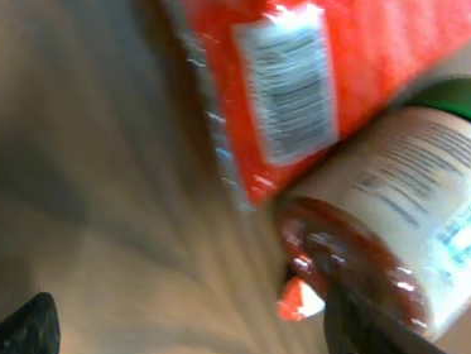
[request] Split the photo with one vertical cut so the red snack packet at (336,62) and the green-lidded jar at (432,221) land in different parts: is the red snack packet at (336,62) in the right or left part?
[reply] left
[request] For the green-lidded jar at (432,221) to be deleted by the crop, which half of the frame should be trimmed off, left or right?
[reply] right
